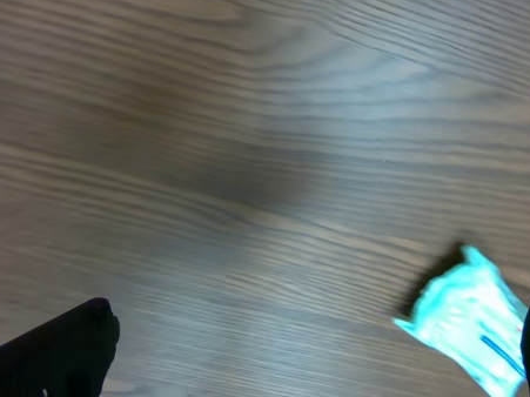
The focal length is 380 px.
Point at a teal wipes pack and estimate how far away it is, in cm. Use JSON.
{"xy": [469, 313], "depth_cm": 27.6}
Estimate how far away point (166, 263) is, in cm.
27.0
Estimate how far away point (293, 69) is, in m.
0.25
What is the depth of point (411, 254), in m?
0.28
